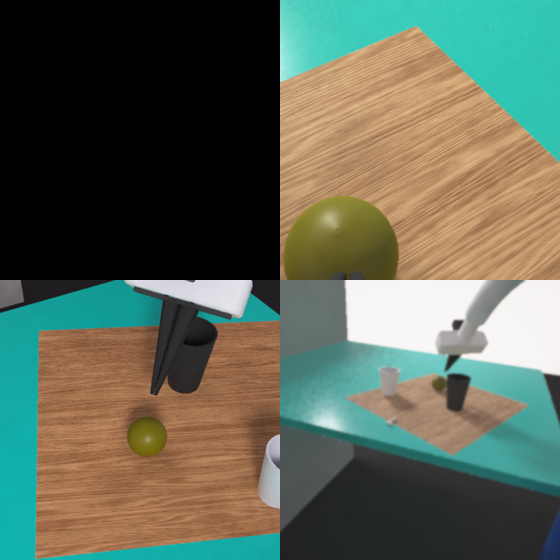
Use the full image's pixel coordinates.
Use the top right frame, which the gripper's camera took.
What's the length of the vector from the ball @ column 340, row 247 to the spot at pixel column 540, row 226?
13.1 centimetres.
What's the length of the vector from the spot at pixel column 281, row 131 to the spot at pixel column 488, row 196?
14.4 centimetres.
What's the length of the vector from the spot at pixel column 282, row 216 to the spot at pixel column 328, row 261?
7.8 centimetres.
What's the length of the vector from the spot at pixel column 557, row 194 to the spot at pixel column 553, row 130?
5.2 centimetres.
